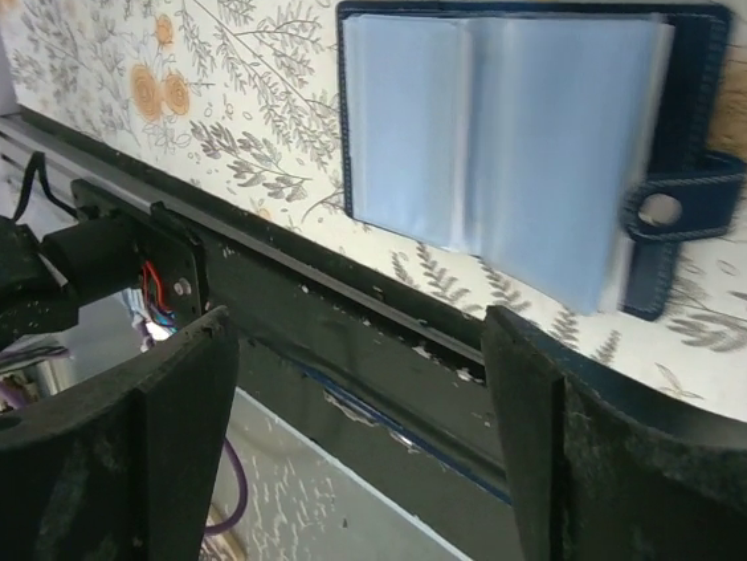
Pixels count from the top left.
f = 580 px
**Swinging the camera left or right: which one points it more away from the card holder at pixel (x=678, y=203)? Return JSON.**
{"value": "left"}

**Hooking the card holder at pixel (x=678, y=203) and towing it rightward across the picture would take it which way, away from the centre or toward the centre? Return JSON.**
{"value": "away from the centre"}

